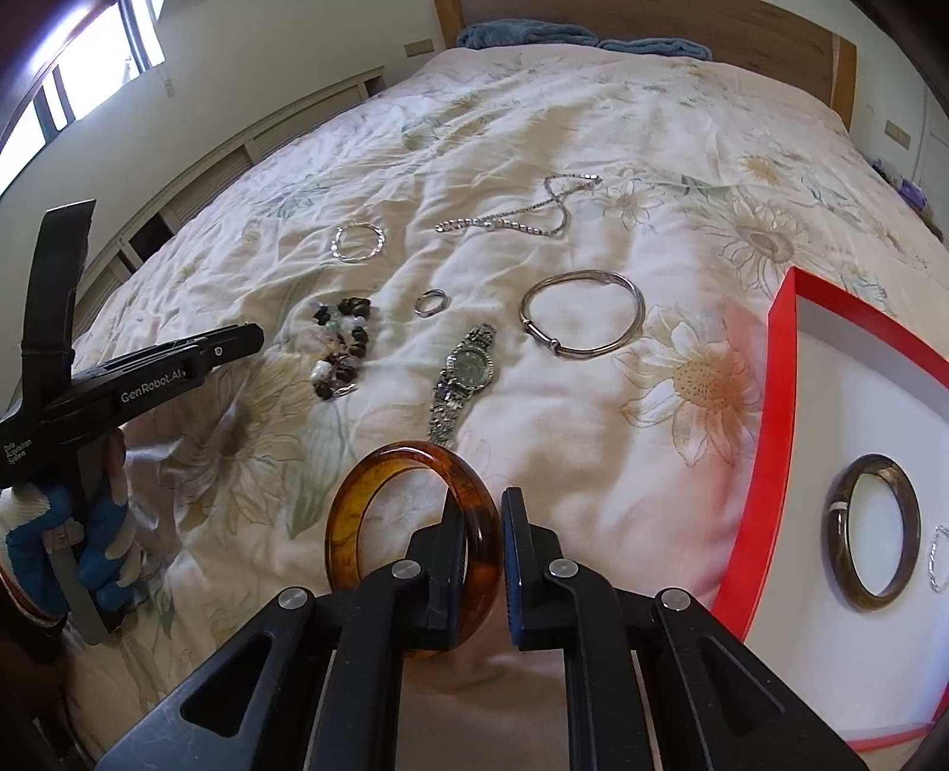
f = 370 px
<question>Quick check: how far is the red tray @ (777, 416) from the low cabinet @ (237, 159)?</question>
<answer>1.738 meters</answer>
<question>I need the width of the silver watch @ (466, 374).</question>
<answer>0.023 meters</answer>
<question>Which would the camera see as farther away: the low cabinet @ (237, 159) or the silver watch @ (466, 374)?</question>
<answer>the low cabinet</answer>
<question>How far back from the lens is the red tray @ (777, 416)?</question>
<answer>0.110 meters</answer>
